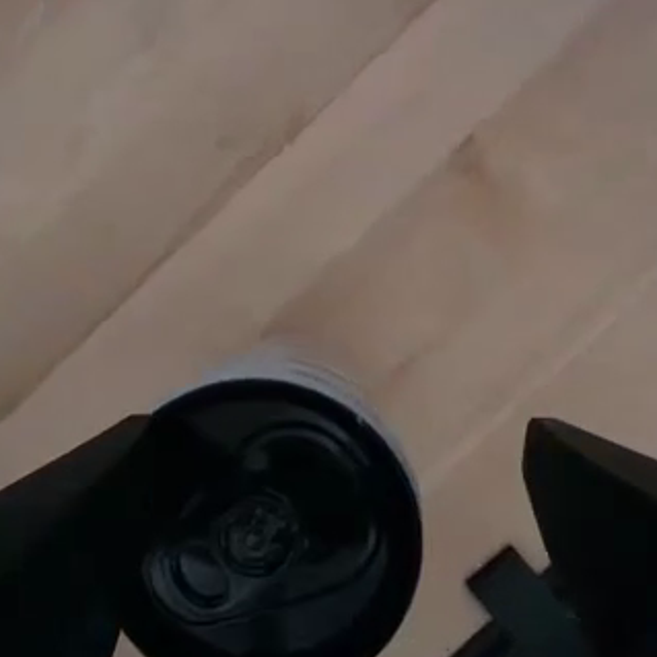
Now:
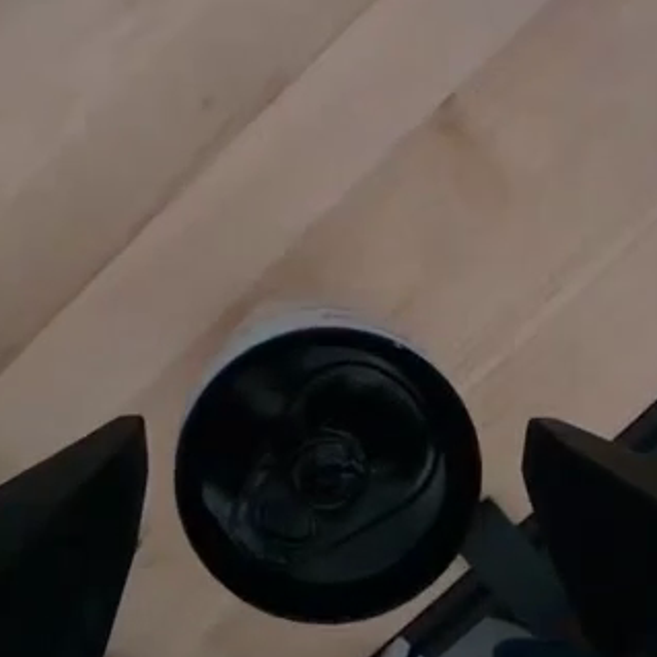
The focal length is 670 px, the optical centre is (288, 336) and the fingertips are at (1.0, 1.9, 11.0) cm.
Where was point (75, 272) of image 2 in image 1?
[84, 314]
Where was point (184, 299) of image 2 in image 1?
[194, 341]
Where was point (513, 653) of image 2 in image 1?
out of view
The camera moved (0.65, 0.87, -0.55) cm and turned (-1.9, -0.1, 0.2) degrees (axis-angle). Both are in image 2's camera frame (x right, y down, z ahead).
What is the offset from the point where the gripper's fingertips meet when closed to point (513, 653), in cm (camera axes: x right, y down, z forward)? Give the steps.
Same point in image 1: out of view, so can't triangulate
Estimated depth ≈ 29.6 cm
Right of the camera ≈ 10.1 cm
Down from the camera ≈ 14.2 cm
From the fingertips = (right, down, depth) − fingertips = (10.1, 14.2, 29.6) − (1.0, 1.9, 11.0) = (9.1, 12.3, 18.6) cm
Would closing now pinch that exact spot? no
